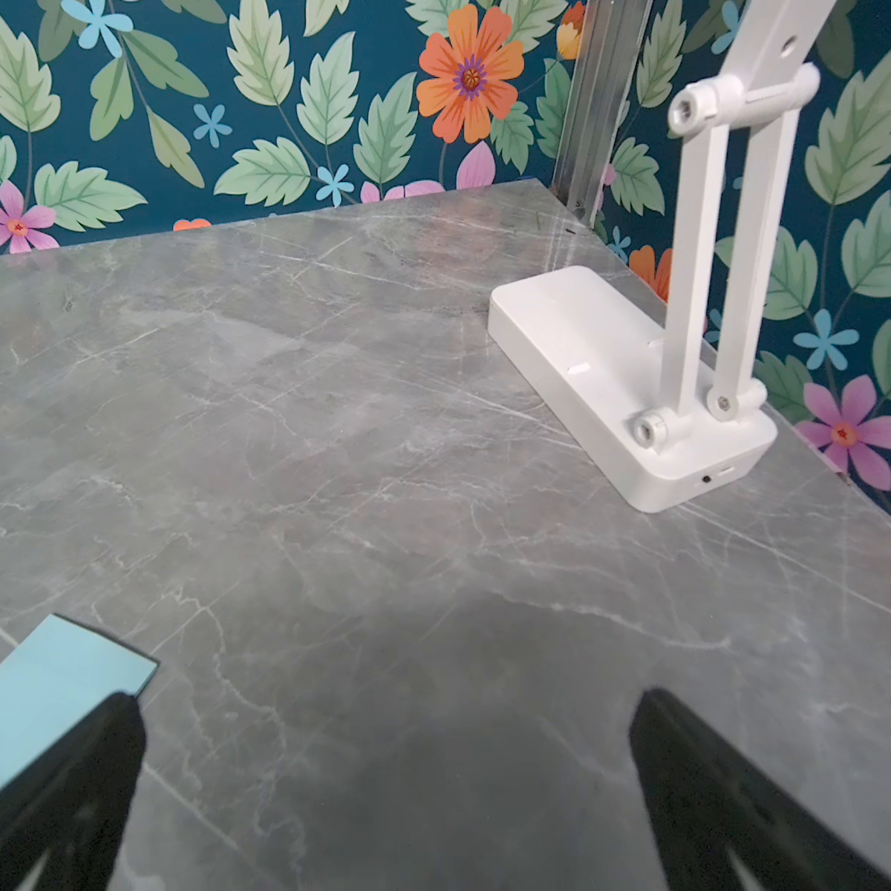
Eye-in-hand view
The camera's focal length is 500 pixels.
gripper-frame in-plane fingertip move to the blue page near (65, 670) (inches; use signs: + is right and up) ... -4.4, -2.5
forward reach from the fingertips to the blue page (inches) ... 2.4
